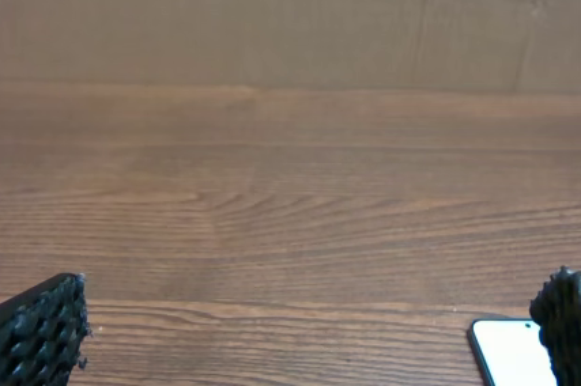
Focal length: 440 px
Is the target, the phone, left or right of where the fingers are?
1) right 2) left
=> 1
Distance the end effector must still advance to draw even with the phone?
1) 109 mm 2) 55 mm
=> 1
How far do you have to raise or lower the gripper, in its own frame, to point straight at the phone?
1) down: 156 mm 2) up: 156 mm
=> 1
